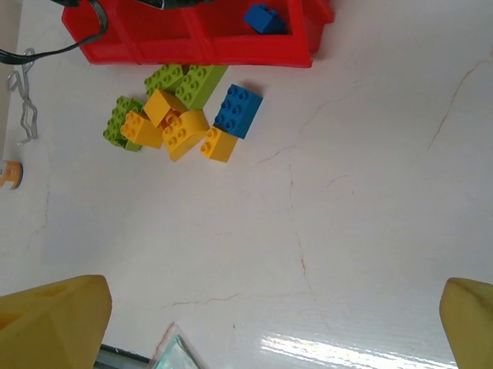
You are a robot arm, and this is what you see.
Q: What's the planar correction from the current tool axis to the small blue lego at x=266, y=22? (in centimeters) Return JSON. Count right and down as positive.
A: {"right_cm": -0.9, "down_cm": -5.8}
Q: Along the direction of approach, how far does the blue brick at x=241, y=105 lie ahead of the tips? (in centimeters) Return JSON.
A: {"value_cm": 26.5}
Q: Relative to the gripper, is the blue brick at x=241, y=105 on the left? Return JSON.
A: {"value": true}
Q: Right or left: which way to slide the gripper toward the yellow lego at x=218, y=145? Return JSON.
A: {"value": "left"}
Q: what's the forward distance to the small blue lego at x=266, y=22 from the fingertips along the tool axis
(in centimeters) Return JSON.
A: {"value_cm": 27.9}
Q: Estimate depth: the yellow lego at x=218, y=145. (in centimeters) Return JSON.
A: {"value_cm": 34.4}
